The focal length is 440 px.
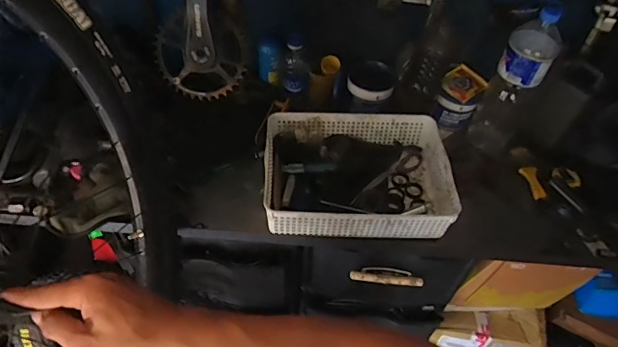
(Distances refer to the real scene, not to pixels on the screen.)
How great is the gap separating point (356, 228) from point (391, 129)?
9.89 inches

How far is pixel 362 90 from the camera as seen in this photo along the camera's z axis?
921mm

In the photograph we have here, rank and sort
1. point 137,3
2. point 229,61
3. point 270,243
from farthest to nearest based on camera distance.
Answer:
1. point 137,3
2. point 270,243
3. point 229,61

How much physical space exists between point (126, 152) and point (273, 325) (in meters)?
0.371

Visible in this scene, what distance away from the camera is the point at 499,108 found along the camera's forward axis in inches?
36.09

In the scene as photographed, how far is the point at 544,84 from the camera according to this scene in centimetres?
87.8

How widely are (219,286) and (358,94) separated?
1.579ft

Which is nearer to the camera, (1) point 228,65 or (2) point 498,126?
(1) point 228,65

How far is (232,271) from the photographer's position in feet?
2.708

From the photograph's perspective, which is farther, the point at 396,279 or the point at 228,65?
the point at 396,279

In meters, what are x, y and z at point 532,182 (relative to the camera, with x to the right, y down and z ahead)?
(0.447, 0.018, 0.876)

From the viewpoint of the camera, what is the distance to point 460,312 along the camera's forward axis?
110.2 cm

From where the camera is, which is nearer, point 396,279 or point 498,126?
point 396,279

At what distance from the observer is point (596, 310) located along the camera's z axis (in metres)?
1.054

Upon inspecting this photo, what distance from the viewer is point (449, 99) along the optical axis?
0.926m

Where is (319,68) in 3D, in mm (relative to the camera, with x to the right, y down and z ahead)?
(23, -225, 956)

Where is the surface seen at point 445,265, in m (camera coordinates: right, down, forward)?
(0.254, 0.172, 0.813)

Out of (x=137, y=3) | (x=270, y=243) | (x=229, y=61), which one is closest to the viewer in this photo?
(x=229, y=61)

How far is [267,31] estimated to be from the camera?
0.895 meters

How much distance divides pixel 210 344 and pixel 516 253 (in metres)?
0.591

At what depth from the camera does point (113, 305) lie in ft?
1.261

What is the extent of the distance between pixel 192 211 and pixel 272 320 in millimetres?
441

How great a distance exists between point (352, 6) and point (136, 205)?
0.538 metres
